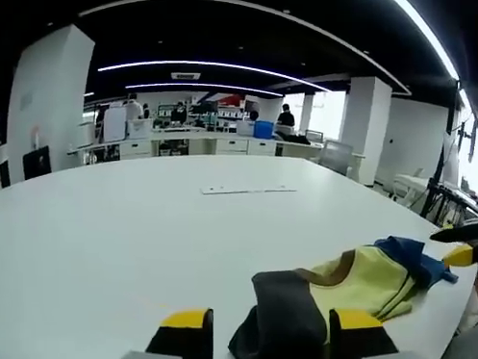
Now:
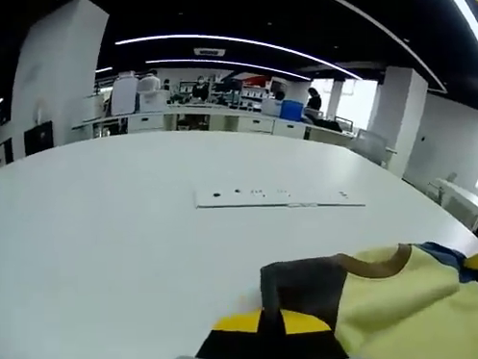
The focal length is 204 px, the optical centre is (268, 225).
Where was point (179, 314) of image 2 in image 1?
[205, 222]
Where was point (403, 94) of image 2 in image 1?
[368, 102]
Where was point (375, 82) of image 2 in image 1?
[343, 92]
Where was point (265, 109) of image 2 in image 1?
[240, 129]
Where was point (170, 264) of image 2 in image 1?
[199, 211]
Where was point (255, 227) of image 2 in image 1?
[233, 200]
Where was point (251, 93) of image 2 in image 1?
[226, 113]
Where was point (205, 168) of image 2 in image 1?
[203, 179]
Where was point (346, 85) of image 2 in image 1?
[316, 98]
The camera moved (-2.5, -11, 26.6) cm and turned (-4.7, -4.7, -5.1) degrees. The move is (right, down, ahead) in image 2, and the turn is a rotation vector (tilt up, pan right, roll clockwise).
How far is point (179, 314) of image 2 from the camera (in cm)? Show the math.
Same point in image 1: (205, 222)
Lens distortion: too large to triangulate
Depth ≈ 12.5 cm
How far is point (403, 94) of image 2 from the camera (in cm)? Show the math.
Same point in image 1: (368, 102)
Lens distortion: too large to triangulate
Depth ≈ 285.0 cm
